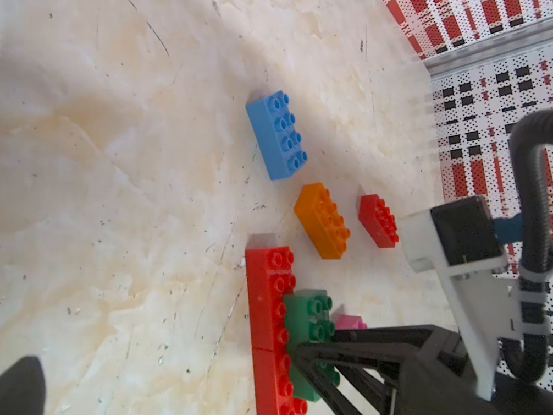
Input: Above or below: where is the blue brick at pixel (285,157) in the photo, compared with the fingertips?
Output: above
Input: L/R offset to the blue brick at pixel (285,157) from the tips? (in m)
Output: right 0.051 m
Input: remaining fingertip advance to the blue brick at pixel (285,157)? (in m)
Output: 0.209 m
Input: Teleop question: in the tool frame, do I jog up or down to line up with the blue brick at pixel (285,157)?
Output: down
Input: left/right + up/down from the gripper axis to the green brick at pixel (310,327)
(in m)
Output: right 0.061 m, down 0.119 m
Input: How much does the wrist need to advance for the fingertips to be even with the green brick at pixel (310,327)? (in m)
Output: 0.118 m
